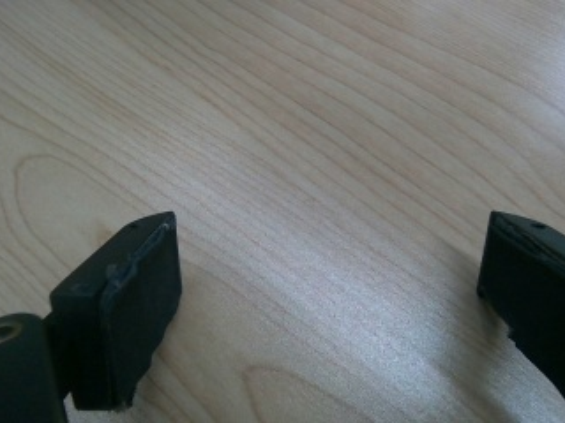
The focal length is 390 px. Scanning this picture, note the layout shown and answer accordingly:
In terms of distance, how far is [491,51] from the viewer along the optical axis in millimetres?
145

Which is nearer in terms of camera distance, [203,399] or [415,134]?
[203,399]

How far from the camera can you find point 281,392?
0.091m

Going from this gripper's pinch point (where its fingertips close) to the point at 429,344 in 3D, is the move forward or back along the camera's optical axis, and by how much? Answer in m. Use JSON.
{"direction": "back", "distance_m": 0.017}

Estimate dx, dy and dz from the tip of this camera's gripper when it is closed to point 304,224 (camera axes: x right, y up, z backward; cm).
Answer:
(-0.6, 0.3, 0.0)

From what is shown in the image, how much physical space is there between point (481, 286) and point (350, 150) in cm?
5.6

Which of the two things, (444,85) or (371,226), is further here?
(444,85)

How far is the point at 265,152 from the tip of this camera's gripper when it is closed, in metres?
0.034

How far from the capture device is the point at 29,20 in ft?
0.537

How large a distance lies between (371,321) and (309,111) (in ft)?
0.241

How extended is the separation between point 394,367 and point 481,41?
0.130 meters

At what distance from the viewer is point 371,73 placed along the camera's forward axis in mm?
142

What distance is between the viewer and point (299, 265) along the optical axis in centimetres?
10.7

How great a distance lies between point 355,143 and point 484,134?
4.4 centimetres

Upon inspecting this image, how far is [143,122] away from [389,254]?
0.093 m

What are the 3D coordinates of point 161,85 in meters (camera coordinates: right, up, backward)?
(-0.044, 0.046, -0.142)

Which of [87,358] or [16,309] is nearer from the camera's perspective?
[87,358]

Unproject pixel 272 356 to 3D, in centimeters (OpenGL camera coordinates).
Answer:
(-0.2, -3.6, -9.5)

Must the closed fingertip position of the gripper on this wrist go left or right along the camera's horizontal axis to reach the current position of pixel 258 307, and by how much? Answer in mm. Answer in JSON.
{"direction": "left", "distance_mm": 19}

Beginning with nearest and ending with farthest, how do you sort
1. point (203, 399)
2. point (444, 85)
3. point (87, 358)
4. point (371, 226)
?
point (87, 358) < point (203, 399) < point (371, 226) < point (444, 85)

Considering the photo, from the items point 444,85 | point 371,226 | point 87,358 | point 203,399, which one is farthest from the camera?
point 444,85

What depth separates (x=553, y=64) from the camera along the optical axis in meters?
0.141

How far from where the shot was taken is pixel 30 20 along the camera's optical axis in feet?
0.537

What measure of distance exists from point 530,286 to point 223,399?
7.1 centimetres

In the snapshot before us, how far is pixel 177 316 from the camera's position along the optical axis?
10.1cm

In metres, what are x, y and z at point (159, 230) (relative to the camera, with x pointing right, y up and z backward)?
(-0.026, -0.004, -0.082)

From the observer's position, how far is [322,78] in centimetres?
14.1
